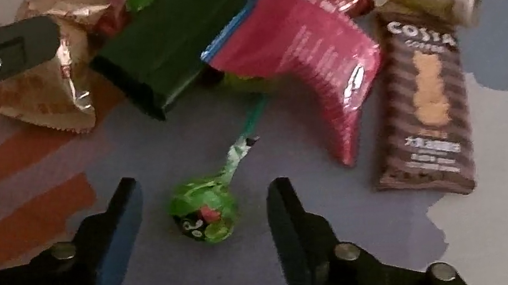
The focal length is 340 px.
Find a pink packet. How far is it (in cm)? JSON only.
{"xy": [290, 29], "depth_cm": 12.1}
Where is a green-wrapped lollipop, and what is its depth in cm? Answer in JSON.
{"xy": [204, 209], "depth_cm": 11.2}
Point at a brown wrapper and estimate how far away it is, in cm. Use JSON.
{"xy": [428, 151], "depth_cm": 11.6}
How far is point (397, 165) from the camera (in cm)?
11.7
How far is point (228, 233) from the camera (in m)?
0.116
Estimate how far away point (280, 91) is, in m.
0.154
